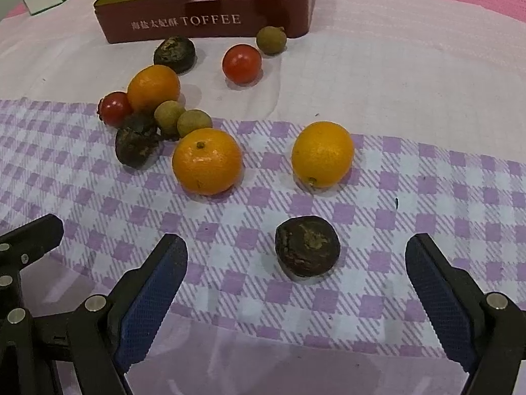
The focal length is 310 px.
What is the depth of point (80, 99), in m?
0.247
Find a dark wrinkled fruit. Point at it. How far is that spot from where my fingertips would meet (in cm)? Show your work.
Where the fingertips would meet: at (301, 238), depth ≈ 12.9 cm
Dark wrinkled fruit: at (307, 245), depth ≈ 15.1 cm
Ahead = object depth - fingertip depth = 15.1 - 12.9 = 2.2 cm
Right of the fingertips ≈ 0.3 cm
Down from the fingertips ≈ 1.0 cm
Total distance = √(ahead² + right² + down²) = √(2.2² + 0.3² + 1.0²) = 2.4 cm
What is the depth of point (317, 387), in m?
0.127
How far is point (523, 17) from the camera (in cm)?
32.7
